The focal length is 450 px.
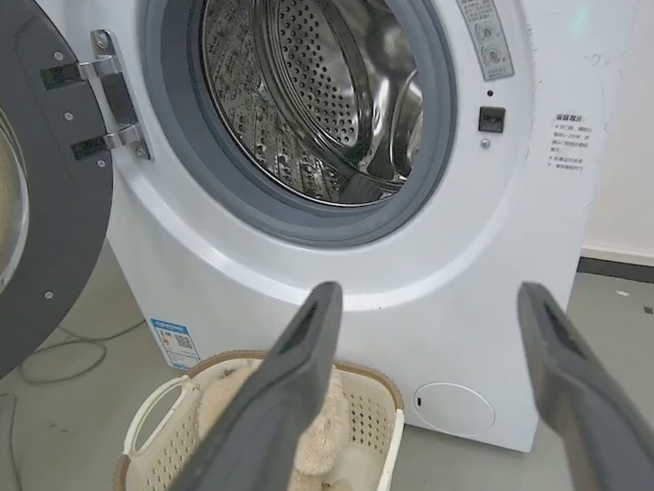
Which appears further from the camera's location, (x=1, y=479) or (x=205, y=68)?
(x=1, y=479)

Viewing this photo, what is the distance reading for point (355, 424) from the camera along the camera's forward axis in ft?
1.90

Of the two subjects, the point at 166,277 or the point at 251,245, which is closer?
the point at 251,245

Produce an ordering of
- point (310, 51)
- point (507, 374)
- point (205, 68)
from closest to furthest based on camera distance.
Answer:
point (507, 374), point (205, 68), point (310, 51)

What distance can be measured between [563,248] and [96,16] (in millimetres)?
525

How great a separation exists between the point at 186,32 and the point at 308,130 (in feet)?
1.21

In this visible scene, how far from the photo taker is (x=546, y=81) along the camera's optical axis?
12.81 inches

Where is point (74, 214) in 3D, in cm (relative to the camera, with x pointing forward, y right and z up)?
(53.5, -26.6, 3.2)

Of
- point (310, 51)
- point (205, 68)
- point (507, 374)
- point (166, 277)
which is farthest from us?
point (310, 51)

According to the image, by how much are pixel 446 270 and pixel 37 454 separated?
2.281 feet

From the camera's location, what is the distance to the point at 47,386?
2.843 feet

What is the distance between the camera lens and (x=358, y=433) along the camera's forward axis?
1.901ft

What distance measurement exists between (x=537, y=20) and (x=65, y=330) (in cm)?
102.2

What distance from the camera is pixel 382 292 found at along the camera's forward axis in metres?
0.53

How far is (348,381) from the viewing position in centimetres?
57.6

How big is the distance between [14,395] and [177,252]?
48.7 centimetres

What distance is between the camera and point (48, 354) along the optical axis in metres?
0.94

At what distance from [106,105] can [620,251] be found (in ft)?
3.01

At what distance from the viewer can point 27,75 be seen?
472mm

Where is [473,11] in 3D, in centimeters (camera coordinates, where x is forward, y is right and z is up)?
(34.3, 11.5, 18.6)

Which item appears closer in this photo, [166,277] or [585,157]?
[585,157]

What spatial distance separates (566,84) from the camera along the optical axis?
319 mm

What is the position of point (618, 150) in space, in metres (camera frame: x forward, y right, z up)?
(0.746, 0.541, 0.183)
